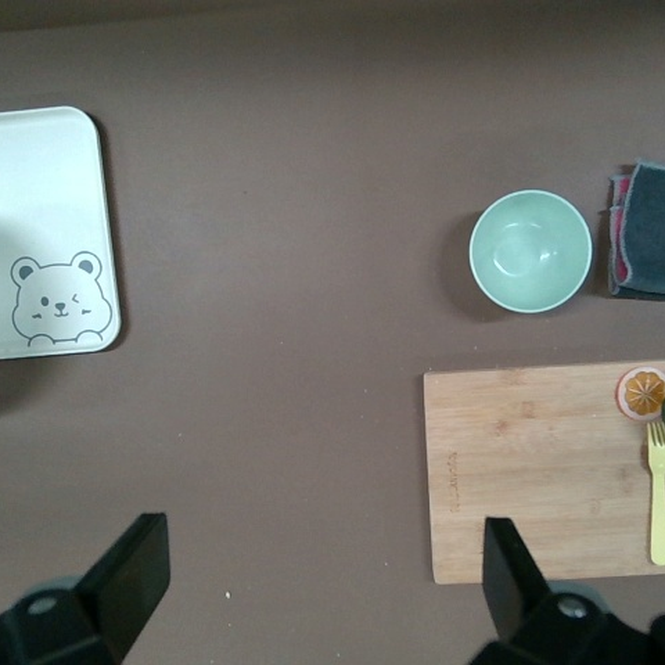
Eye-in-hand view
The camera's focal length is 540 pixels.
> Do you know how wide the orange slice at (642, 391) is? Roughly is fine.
Roughly 0.05 meters.
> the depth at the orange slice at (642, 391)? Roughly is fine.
Roughly 0.57 meters.
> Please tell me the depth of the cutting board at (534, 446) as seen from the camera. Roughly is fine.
Roughly 0.58 meters.
